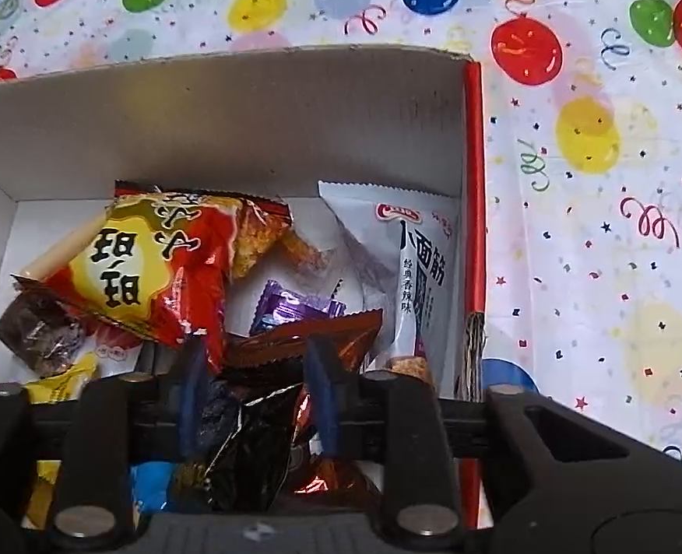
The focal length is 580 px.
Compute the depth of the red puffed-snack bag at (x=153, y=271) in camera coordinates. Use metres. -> 0.225 metres
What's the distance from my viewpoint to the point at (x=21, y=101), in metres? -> 0.234 metres
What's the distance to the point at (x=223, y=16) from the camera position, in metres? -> 0.357 metres
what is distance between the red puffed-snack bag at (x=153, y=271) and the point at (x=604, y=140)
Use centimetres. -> 23.9 centimetres
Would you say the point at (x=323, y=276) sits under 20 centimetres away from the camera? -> no
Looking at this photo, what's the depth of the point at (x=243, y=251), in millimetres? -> 263 millimetres
